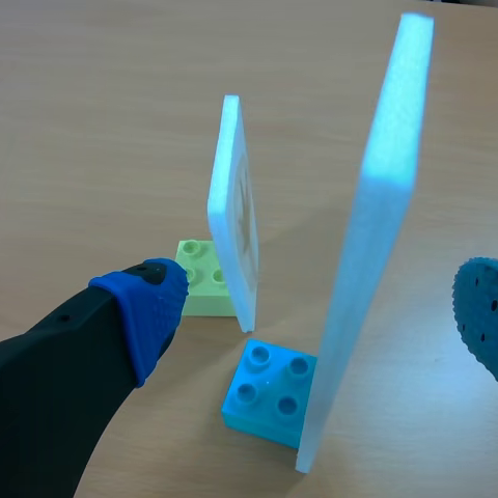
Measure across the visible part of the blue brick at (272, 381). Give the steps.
Physical span: about 3.6 cm
Edge pixels: (257, 436), (282, 346)
Span in pixels = sqrt((282 - 257)^2 + (436 - 346)^2) = 93 px
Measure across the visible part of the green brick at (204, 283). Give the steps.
Physical span: about 3.5 cm
Edge pixels: (199, 241), (209, 315)
Span in pixels = sqrt((209 - 199)^2 + (315 - 241)^2) = 75 px
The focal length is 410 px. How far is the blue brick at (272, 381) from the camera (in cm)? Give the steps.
Depth = focal length * physical span / span in pixels = 410 * 3.6 / 93 = 15.9 cm
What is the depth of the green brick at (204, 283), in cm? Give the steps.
Depth = focal length * physical span / span in pixels = 410 * 3.5 / 75 = 19.1 cm
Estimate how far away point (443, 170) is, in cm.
26.8
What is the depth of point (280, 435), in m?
0.152
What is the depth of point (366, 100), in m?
0.313
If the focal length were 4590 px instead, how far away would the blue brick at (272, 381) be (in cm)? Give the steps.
Depth = focal length * physical span / span in pixels = 4590 * 3.6 / 93 = 177.7 cm
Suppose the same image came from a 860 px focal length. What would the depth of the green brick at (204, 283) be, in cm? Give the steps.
Depth = focal length * physical span / span in pixels = 860 * 3.5 / 75 = 40.1 cm
